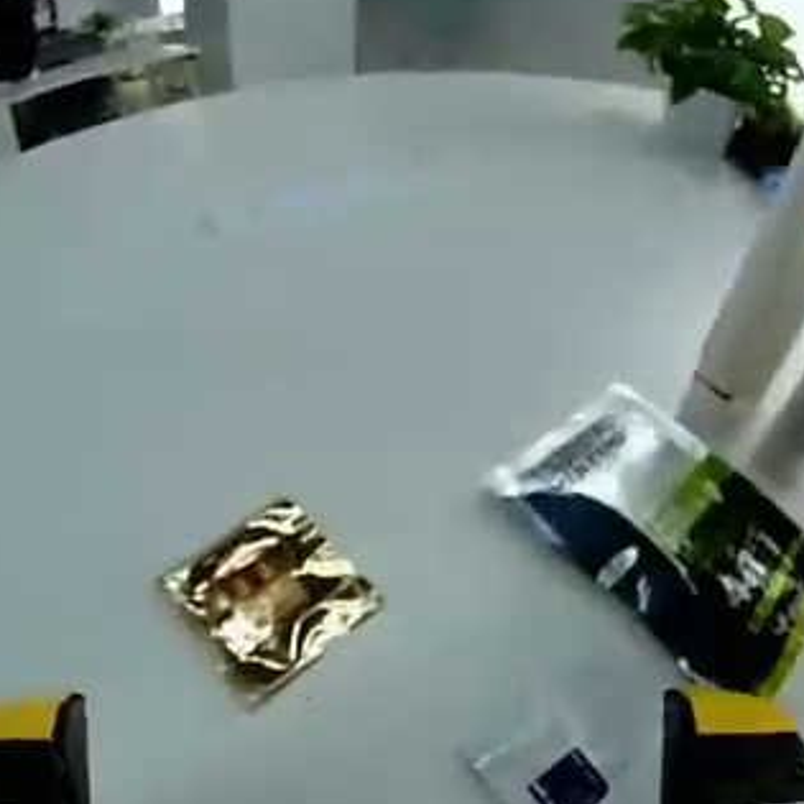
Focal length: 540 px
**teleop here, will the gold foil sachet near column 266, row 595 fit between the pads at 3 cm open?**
no

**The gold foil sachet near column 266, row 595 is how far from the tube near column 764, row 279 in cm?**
24.4 cm

